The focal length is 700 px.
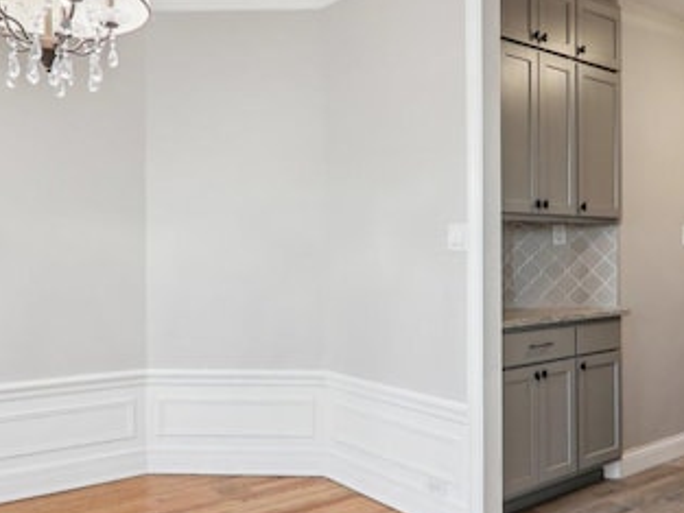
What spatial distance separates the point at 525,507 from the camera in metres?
3.33

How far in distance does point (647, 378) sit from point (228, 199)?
262cm

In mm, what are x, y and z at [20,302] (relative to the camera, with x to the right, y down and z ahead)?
(-1618, 229, 3572)

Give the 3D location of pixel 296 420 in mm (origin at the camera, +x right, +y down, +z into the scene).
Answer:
(-249, 902, 3865)

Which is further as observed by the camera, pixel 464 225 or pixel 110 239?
pixel 110 239

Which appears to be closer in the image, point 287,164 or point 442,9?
point 442,9

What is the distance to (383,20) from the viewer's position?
3.43 meters

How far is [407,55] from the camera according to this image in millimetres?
3282

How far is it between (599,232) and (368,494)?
1.94 metres

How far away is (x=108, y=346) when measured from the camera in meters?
3.82

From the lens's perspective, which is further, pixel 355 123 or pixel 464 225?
pixel 355 123

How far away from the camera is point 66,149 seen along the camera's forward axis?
12.1 ft

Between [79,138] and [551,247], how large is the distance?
2.68m

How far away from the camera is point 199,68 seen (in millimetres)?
3888

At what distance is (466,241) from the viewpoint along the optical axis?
297 cm

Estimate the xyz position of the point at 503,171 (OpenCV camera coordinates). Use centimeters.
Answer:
(78, -41, 330)

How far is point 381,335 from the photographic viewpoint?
11.4ft

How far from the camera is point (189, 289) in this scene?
154 inches

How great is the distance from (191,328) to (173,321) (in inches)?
4.1

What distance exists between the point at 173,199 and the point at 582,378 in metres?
2.38

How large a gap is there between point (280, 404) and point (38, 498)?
4.22 feet
